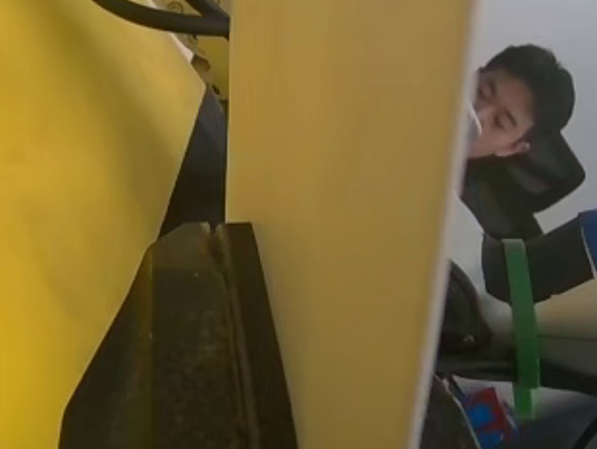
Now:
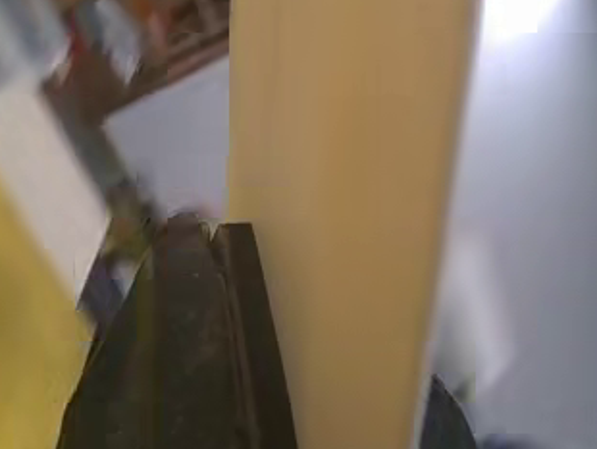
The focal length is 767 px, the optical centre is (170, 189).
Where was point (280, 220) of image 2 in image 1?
on the gripper
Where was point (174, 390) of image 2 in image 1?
on the gripper
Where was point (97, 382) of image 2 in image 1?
on the gripper
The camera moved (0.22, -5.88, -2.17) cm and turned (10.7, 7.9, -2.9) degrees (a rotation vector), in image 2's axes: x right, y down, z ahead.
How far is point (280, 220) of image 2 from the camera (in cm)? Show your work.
Match in image 1: it moves with the camera, so can't triangulate
Depth ≈ 6.8 cm
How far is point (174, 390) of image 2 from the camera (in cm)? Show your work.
Match in image 1: it moves with the camera, so can't triangulate
Depth ≈ 6.2 cm
